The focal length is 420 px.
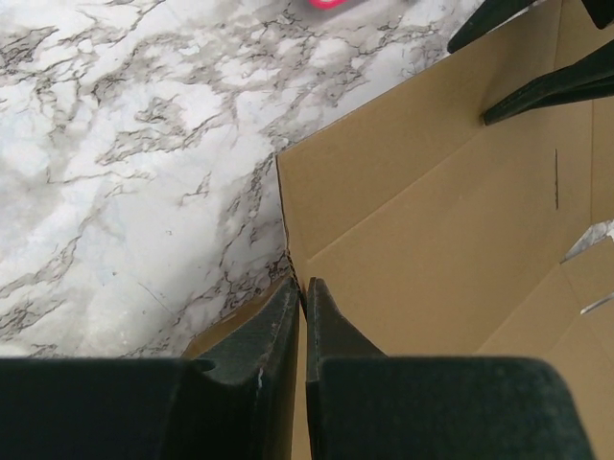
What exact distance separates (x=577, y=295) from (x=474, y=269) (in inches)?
7.11

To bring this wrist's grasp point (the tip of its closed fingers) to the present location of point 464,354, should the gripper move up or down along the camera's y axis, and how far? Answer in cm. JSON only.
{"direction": "down", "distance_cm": 7.6}

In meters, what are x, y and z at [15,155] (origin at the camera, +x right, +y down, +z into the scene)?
(-0.185, -0.047, 0.271)

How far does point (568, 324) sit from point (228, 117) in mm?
363

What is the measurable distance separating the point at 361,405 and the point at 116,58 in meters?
0.34

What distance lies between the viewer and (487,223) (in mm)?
296

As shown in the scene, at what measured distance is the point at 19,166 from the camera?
27.0 centimetres

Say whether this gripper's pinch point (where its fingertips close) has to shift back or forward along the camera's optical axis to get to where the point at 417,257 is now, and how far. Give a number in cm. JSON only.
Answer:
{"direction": "forward", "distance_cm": 10.3}

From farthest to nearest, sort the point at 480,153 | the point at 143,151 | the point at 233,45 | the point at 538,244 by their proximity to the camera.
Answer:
1. the point at 538,244
2. the point at 233,45
3. the point at 143,151
4. the point at 480,153

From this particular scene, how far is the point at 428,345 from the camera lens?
0.916 ft

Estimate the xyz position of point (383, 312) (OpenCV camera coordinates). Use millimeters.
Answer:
(45, 49, 242)

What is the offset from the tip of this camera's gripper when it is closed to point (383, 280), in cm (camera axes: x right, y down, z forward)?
(4.5, 0.8, 8.8)

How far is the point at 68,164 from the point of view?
0.28 metres

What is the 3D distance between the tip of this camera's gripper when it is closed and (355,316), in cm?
8.8

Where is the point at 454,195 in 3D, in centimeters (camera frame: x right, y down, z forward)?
(9.5, -2.2, 26.4)

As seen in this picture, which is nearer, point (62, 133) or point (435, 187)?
point (435, 187)

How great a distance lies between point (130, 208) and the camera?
0.29 m

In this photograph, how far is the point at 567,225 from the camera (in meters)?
0.39

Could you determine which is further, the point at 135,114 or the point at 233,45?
the point at 233,45

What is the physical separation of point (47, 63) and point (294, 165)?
0.701 feet

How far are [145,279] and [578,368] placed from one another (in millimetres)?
390

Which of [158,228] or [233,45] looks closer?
[158,228]

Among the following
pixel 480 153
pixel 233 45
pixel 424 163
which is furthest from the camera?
pixel 233 45

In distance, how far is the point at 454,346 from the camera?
301 millimetres

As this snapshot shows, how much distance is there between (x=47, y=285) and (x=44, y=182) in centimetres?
6.6

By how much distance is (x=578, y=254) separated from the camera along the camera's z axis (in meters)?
0.40

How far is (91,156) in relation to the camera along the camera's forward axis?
0.28 meters
